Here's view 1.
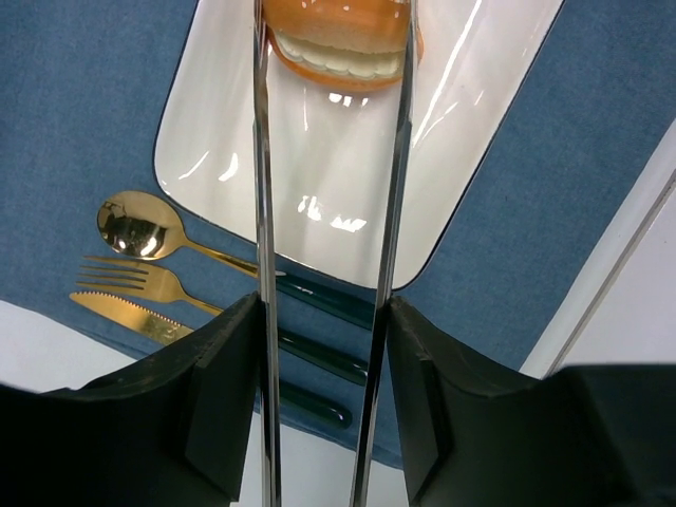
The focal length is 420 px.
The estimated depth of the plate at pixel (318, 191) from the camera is 21.3cm.
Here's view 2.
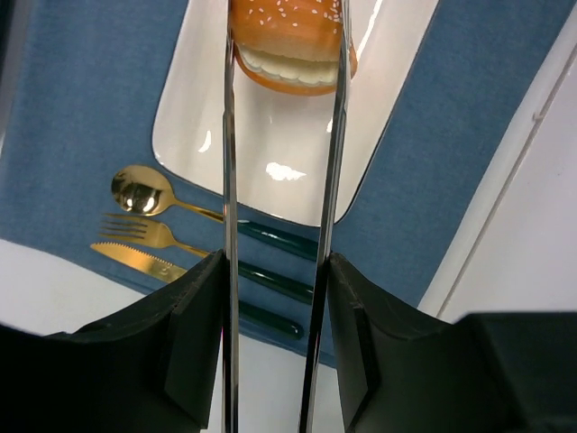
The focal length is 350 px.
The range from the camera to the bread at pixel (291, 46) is 17.4cm.
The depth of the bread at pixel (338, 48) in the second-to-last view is 17.4cm.
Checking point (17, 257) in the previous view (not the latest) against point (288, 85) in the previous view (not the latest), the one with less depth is point (288, 85) in the previous view (not the latest).
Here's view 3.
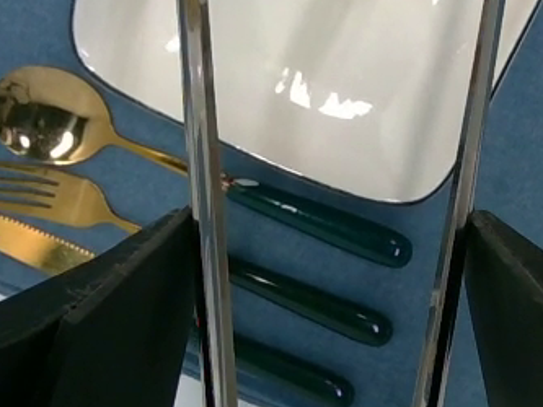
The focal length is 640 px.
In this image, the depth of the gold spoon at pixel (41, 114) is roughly 27.1cm.
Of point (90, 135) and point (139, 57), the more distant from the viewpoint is point (90, 135).
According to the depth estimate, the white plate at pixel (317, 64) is 23.2cm from the camera.
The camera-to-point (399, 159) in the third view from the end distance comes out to 20.8cm.
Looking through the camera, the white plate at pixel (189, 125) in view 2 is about 25.2cm away.
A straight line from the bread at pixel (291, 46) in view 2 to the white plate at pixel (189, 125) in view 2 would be 10.8cm long.
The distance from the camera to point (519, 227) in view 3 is 26.6cm.
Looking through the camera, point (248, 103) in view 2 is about 24.8cm away.
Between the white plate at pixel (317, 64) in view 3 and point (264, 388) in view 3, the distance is 15.6cm.
